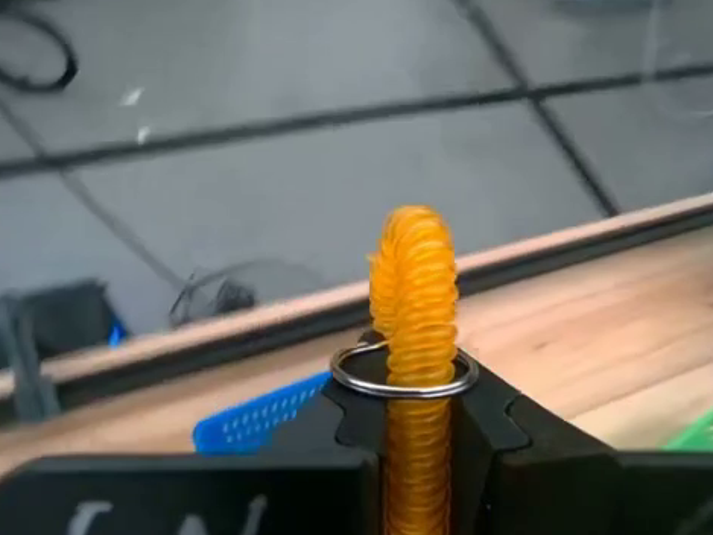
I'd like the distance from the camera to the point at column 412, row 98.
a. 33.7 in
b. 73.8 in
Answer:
b. 73.8 in
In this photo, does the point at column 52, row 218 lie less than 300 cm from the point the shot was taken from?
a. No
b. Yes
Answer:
b. Yes
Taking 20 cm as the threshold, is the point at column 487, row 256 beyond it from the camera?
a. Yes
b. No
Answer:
a. Yes
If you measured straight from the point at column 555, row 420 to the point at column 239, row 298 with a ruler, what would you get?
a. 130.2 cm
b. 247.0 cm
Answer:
a. 130.2 cm
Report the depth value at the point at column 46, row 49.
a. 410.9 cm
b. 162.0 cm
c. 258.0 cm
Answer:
b. 162.0 cm
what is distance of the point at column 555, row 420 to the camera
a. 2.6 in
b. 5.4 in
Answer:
a. 2.6 in
